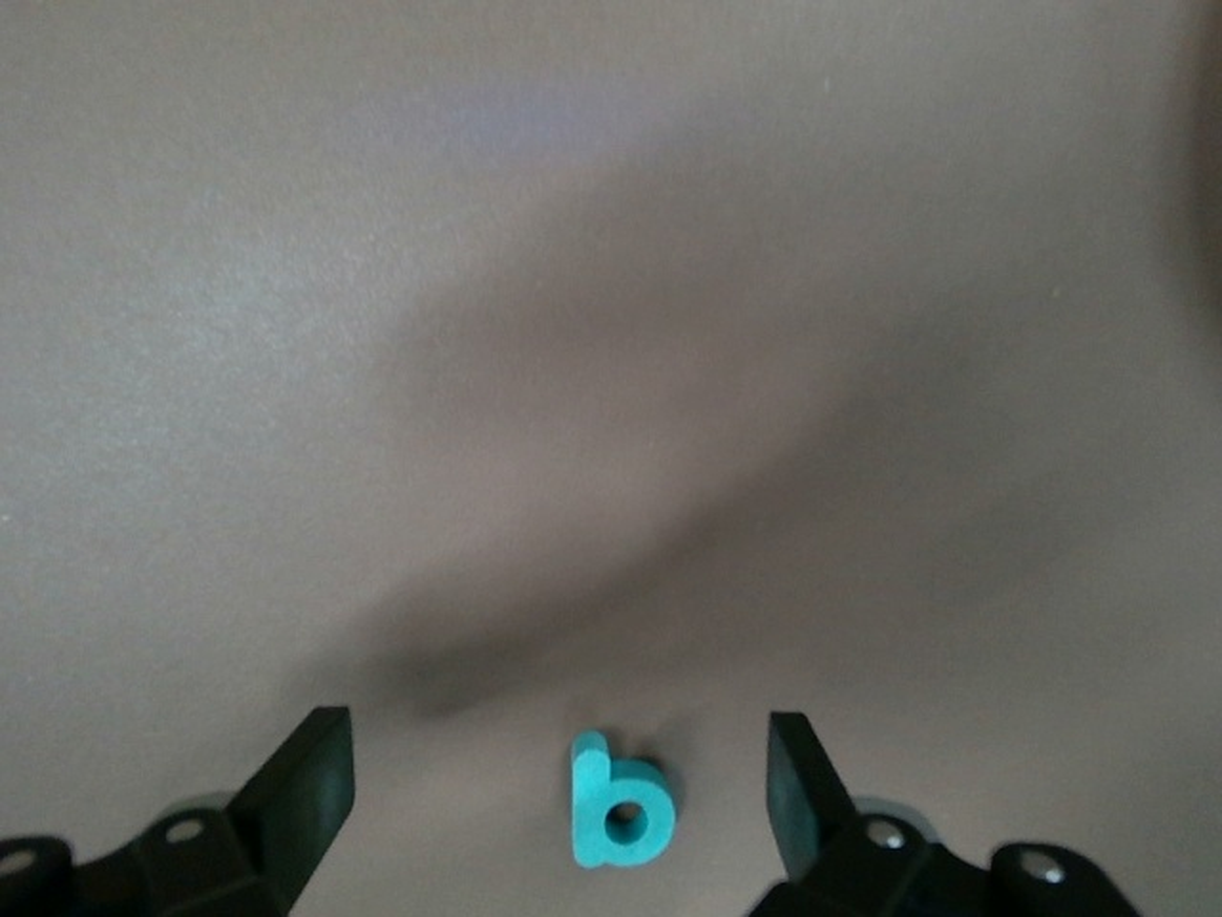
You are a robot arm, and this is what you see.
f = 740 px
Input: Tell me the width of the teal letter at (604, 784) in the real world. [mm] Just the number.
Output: 23
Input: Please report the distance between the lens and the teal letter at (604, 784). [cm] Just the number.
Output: 17.0
